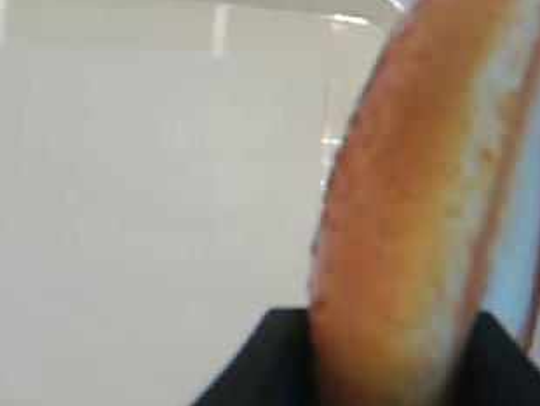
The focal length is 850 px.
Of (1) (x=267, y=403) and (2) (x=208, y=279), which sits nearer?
(1) (x=267, y=403)

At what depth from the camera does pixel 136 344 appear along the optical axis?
0.916 feet

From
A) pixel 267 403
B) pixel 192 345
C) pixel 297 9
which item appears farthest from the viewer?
pixel 192 345

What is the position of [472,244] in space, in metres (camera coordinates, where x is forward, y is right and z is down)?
(0.097, 0.024, 0.005)

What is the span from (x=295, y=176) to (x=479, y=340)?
15.8 centimetres

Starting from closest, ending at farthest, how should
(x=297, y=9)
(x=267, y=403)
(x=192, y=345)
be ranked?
(x=267, y=403) → (x=297, y=9) → (x=192, y=345)

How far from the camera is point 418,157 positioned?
99mm

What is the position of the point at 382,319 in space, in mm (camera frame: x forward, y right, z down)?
(99, 13, 14)

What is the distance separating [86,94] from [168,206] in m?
0.043

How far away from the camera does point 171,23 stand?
0.266m

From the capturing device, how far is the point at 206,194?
26.8 cm

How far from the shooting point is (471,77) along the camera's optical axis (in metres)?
0.101

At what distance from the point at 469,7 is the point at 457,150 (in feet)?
0.070

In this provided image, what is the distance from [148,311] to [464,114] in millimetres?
194

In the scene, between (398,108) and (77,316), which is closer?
(398,108)

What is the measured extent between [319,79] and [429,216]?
16.2 centimetres

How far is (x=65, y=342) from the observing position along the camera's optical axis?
28.7 cm

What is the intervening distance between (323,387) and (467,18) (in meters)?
0.051

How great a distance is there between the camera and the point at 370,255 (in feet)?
0.330

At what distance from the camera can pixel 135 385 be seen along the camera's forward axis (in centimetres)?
28.1

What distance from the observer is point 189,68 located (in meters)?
0.266

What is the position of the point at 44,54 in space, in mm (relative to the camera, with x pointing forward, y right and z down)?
(279, -70, -47)

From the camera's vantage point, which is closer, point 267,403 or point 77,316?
point 267,403
